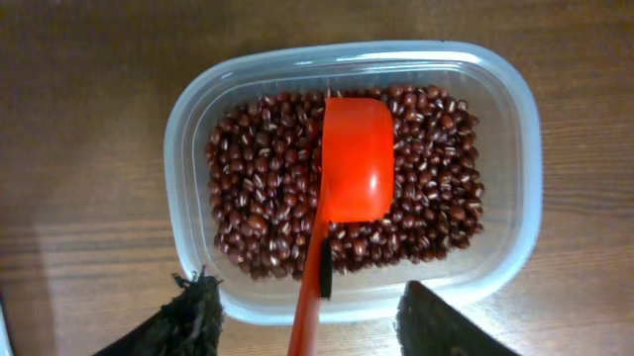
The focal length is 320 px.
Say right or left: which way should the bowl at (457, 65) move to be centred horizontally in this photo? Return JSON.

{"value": "left"}

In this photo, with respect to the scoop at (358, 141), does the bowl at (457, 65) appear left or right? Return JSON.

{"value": "right"}

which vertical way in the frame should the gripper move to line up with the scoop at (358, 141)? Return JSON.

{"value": "up"}

